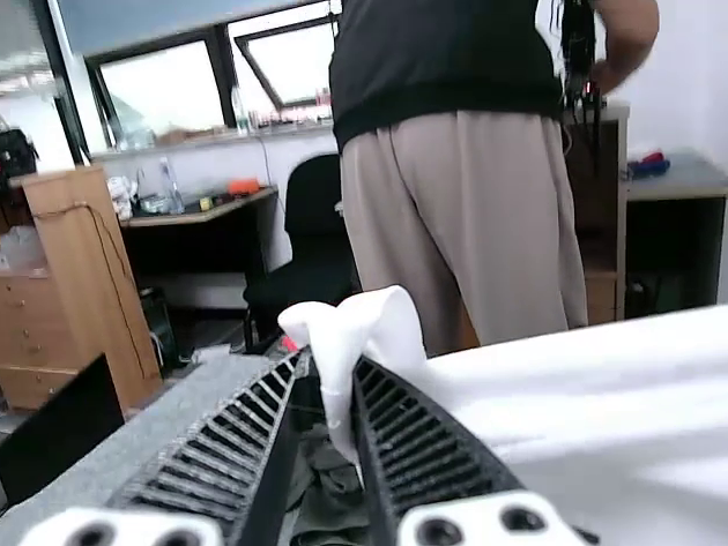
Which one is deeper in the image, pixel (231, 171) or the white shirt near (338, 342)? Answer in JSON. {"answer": "pixel (231, 171)"}
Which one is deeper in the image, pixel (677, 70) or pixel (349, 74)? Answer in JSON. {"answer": "pixel (677, 70)"}
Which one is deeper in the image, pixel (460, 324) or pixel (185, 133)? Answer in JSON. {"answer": "pixel (185, 133)"}
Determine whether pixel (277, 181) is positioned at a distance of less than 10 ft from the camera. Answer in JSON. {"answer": true}
